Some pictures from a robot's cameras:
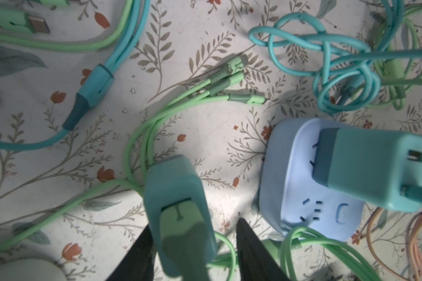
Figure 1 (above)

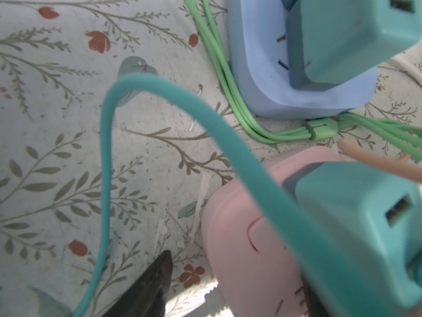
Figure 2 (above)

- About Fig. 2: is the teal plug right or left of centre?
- Right.
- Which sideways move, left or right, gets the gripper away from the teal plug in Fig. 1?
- Left.
